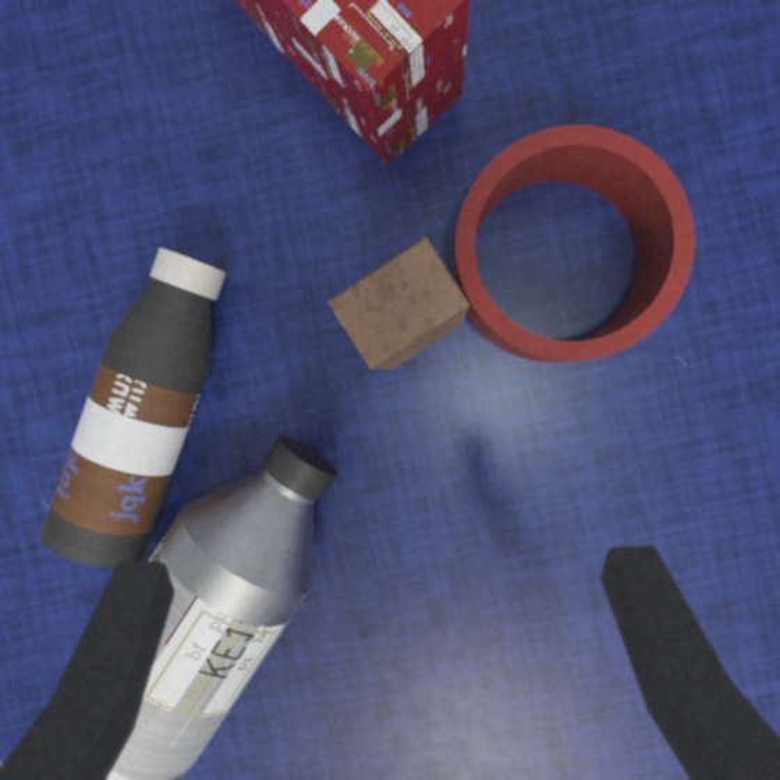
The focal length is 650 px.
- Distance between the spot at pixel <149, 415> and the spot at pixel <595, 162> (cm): 21.3 centimeters
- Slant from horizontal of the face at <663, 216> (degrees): 89°
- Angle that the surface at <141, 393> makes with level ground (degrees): 18°
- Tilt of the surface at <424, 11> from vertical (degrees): 90°
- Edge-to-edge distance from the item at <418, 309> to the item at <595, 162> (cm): 0.5 centimeters
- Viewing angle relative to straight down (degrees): 5°
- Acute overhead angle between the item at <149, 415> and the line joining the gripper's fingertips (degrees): 68°
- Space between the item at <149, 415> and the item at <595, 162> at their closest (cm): 10.2 centimeters
